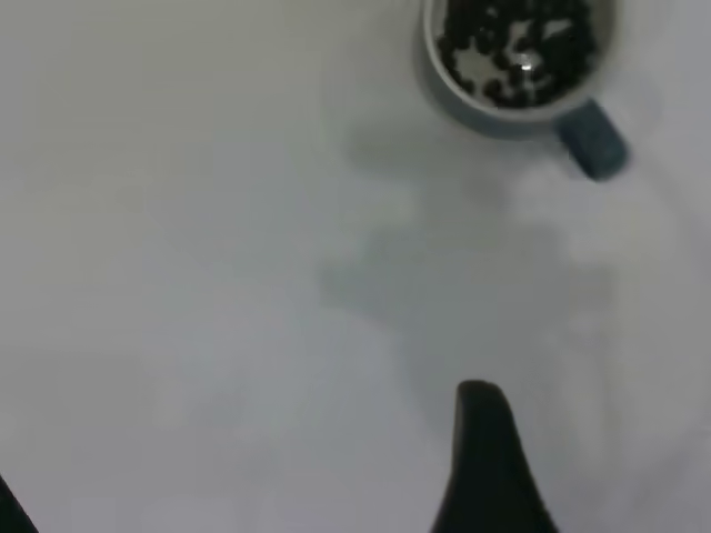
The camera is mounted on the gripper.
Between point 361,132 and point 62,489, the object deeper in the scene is point 62,489.
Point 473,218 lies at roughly 367mm from the camera.
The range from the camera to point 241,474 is 410mm.
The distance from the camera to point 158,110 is 385mm.
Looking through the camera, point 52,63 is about 390mm away.
